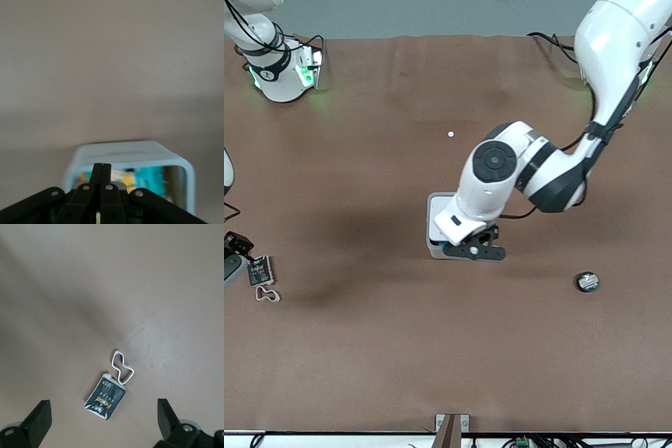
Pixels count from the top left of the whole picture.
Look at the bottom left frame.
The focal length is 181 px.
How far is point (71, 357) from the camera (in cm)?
35.6
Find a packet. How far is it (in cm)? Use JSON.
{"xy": [105, 398], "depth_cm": 33.3}
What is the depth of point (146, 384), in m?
0.361
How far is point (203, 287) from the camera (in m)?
0.339
